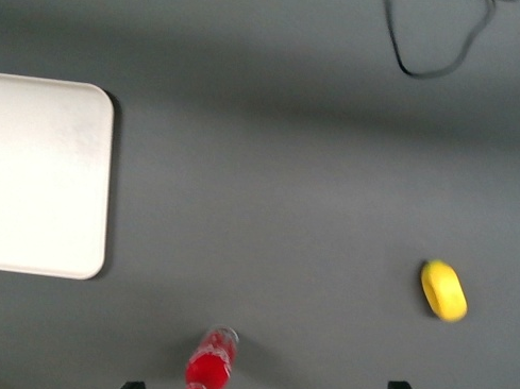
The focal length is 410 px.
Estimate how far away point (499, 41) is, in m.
0.558
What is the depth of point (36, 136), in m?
0.565
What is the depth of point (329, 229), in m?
0.587
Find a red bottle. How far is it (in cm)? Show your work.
Location: (208, 370)
Edge pixels: (187, 365), (227, 378)
Apparent size = √((227 - 187)² + (378 - 365)²) = 42 px
Physical size ≈ 5.0 cm
Distance = focal length · physical size / apparent size = 410 · 5.0 / 42 = 48.8 cm
